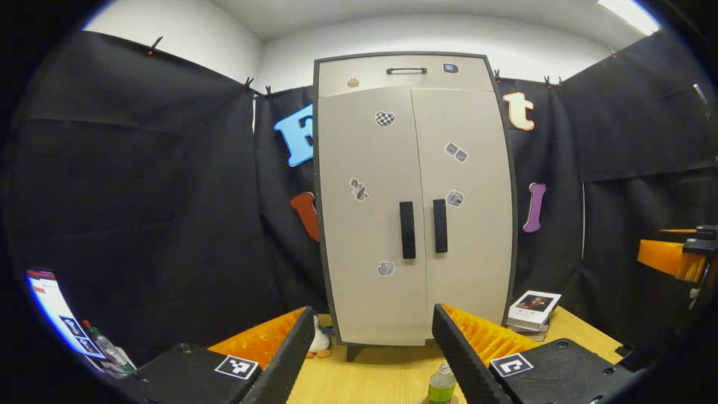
Q: Give a pixel on a wooden table, and its distance along the optical axis in centimeters. Return JSON.
A: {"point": [374, 388], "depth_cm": 46}
Q: What is the depth value of the tall grey cabinet? In centimeters, please. A rough figure will do. Return JSON.
A: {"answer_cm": 48}
Q: How much depth separates the point at [340, 287] from the point at [500, 47]? In centimeters, please. A rough figure will do. Return JSON.
A: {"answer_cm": 66}
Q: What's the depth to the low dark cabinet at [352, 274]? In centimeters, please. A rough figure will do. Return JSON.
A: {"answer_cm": null}
